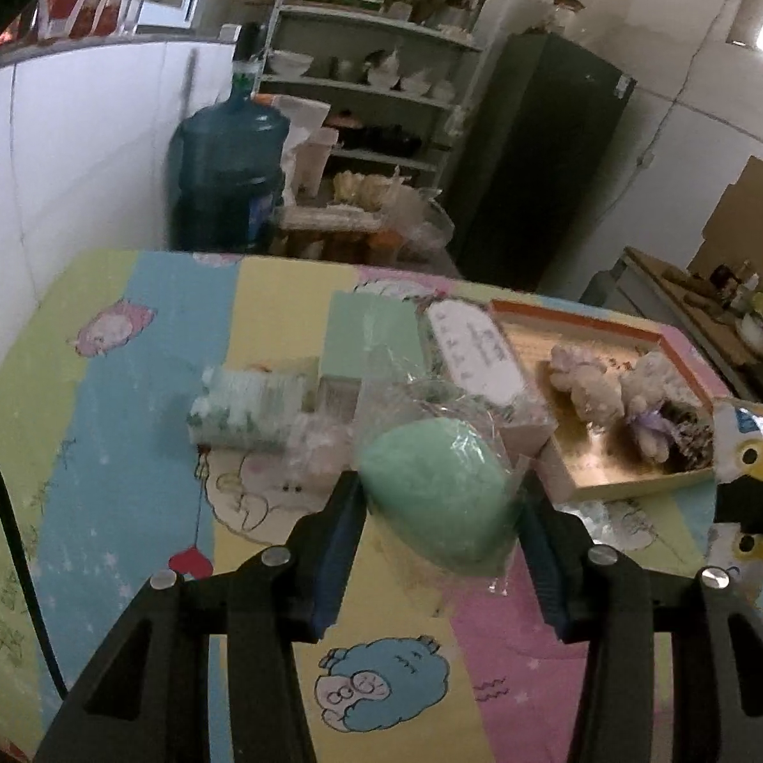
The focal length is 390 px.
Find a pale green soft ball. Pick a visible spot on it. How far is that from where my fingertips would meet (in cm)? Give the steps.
Where the fingertips would meet: pixel (440, 481), depth ~ 13.1 cm
Pale green soft ball: pixel (436, 481), depth ~ 9.7 cm
Forward = object depth - fingertip depth = 9.7 - 13.1 = -3.4 cm
Right of the fingertips ~ -0.1 cm
Down from the fingertips ~ -0.9 cm
Distance = sqrt(forward**2 + right**2 + down**2) = sqrt((-3.4)**2 + (-0.1)**2 + (-0.9)**2) = 3.5 cm
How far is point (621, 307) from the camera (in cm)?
127.0
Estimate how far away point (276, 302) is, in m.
0.345
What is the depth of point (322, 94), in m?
1.503
